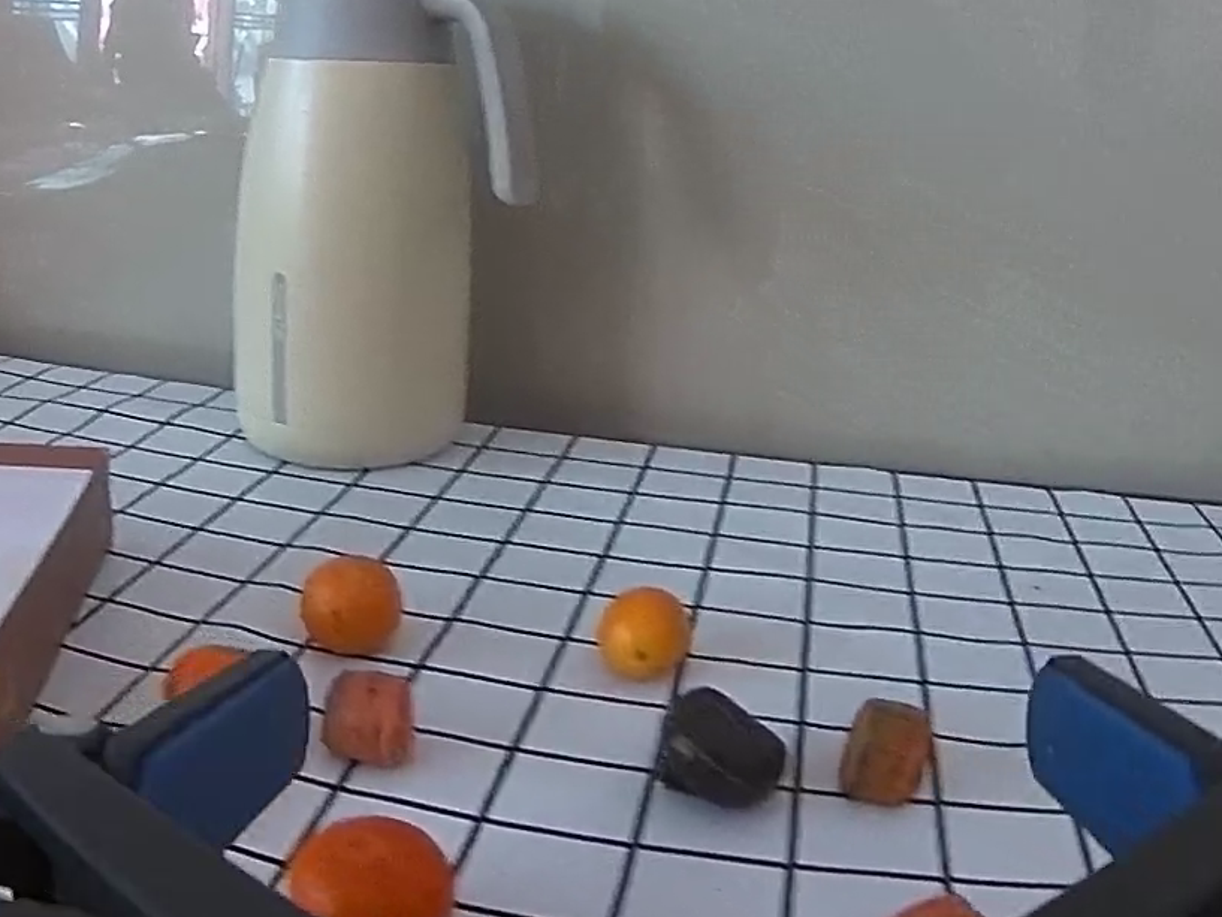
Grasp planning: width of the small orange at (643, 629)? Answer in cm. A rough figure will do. roughly 4 cm
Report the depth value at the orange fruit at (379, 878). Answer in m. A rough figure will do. roughly 0.25 m
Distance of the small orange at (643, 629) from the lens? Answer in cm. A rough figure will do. roughly 40 cm
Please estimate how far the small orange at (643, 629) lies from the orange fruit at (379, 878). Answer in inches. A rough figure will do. roughly 7 in
